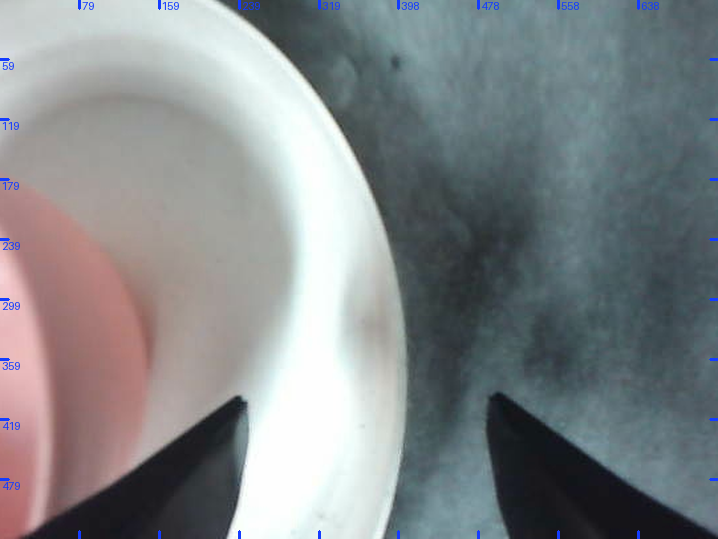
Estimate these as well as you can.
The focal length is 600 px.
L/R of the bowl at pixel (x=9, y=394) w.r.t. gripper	Left
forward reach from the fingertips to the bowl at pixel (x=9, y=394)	54 millimetres
